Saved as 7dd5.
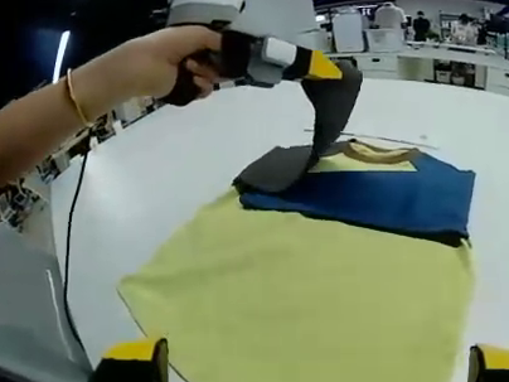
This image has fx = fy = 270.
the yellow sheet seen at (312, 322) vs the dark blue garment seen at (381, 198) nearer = yellow sheet
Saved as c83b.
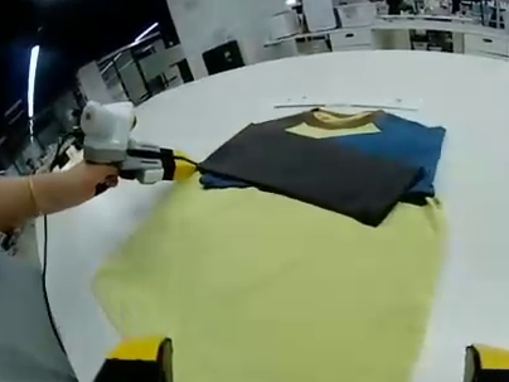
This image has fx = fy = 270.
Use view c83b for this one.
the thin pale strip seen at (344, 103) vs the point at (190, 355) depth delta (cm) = 27.7
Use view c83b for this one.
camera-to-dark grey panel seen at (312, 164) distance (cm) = 31.0
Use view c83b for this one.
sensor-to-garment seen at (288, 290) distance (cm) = 19.0
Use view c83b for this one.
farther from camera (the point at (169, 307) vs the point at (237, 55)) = point at (237, 55)
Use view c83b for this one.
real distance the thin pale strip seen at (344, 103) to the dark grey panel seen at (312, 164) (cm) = 21.2
